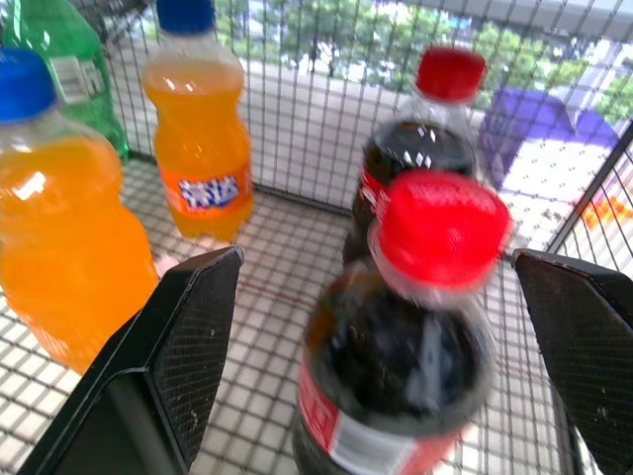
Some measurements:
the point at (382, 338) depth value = 4.4 in
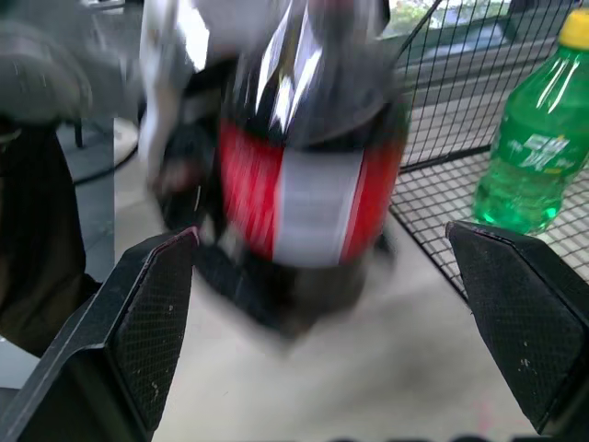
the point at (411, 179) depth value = 13.9 in
